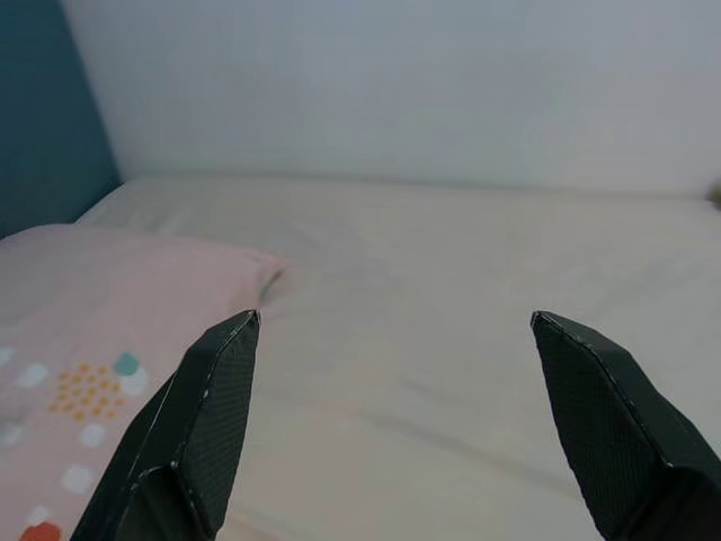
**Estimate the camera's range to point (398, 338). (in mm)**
603 mm

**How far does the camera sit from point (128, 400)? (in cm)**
43.3 cm

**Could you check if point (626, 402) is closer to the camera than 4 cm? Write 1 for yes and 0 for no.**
0

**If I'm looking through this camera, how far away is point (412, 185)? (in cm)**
94.5 cm

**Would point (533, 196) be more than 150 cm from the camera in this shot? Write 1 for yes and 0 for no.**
0

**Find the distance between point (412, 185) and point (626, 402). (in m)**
0.892 m

